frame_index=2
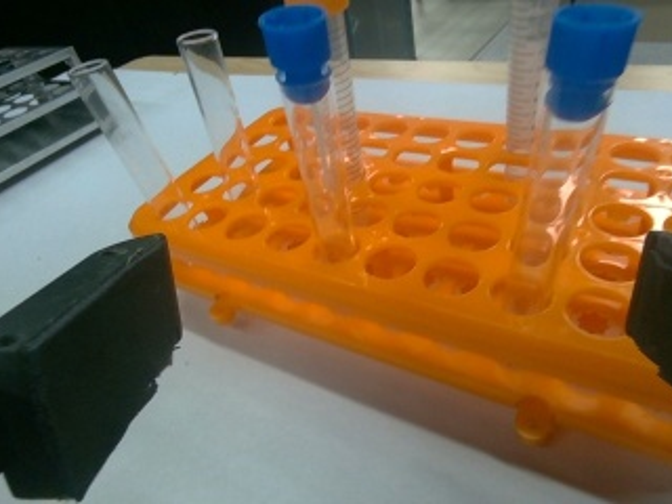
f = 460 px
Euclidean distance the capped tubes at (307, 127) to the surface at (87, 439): 91 millimetres
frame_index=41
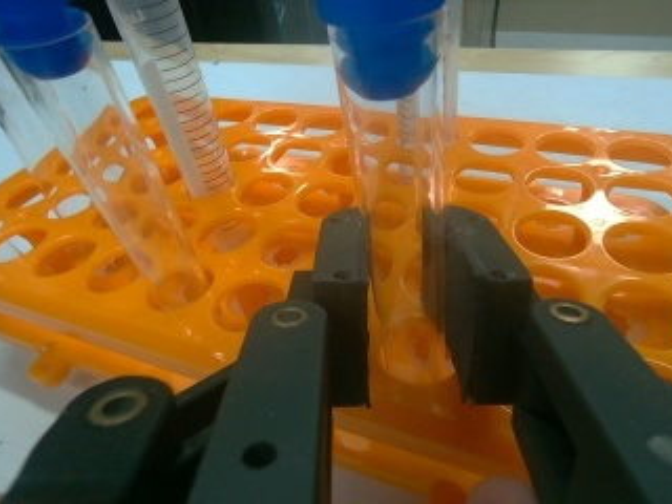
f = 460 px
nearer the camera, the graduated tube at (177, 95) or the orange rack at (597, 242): The orange rack
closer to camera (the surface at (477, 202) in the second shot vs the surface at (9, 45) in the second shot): The surface at (9, 45) in the second shot
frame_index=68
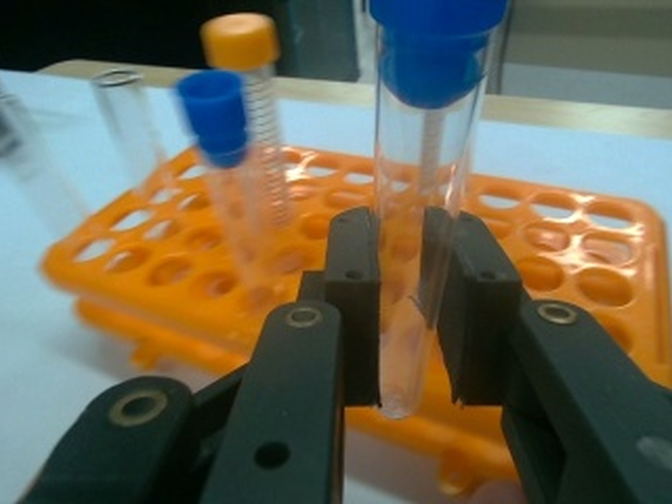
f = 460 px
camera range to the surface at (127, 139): 180 millimetres
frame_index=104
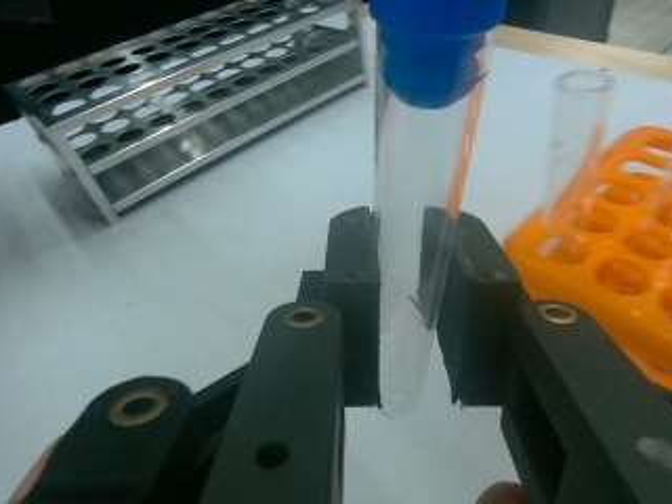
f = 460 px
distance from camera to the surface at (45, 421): 212 millimetres
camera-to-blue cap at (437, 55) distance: 47 millimetres
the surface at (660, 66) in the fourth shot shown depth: 395 millimetres
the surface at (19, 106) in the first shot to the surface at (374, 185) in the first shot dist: 345 millimetres
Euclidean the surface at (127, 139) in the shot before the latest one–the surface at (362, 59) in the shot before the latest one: 2227 millimetres
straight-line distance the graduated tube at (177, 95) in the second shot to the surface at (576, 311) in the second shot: 117 millimetres
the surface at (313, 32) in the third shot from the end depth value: 1766 millimetres
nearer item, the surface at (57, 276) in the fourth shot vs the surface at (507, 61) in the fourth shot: The surface at (57, 276) in the fourth shot
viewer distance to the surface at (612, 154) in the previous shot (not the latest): 300 millimetres
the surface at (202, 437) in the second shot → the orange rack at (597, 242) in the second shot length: 101 millimetres
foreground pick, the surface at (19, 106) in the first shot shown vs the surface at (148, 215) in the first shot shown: The surface at (148, 215) in the first shot shown
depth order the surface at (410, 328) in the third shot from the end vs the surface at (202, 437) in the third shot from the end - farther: The surface at (410, 328) in the third shot from the end
